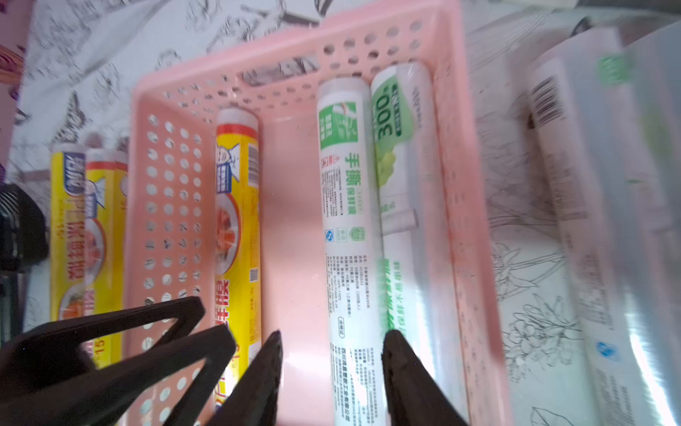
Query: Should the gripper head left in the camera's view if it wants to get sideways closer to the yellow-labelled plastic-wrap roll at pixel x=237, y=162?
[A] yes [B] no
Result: A
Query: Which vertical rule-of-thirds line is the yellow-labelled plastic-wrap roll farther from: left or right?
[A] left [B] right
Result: B
